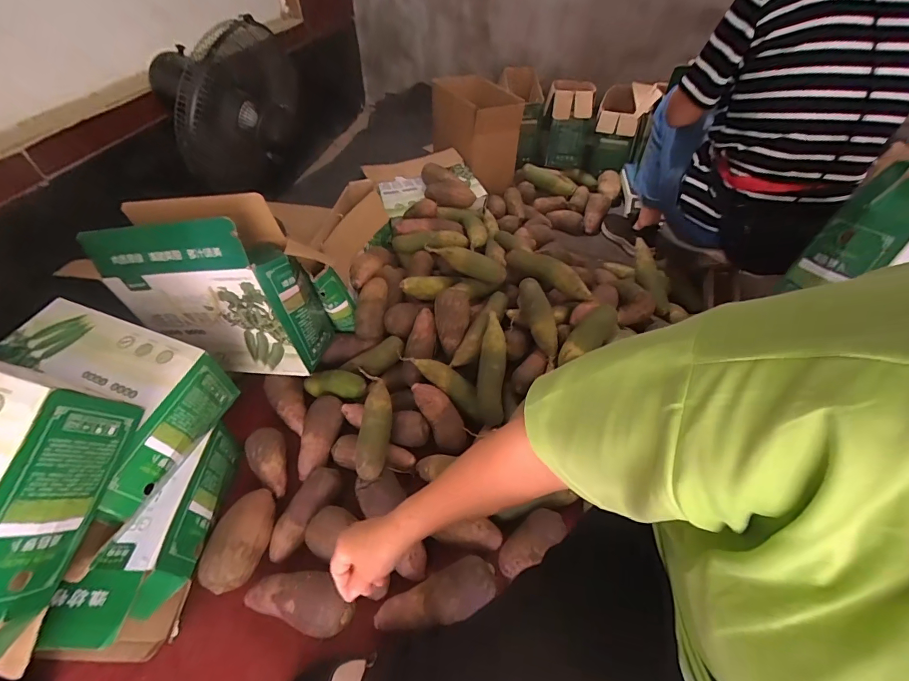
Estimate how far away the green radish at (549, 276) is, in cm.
96.7
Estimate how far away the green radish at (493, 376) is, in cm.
87.0
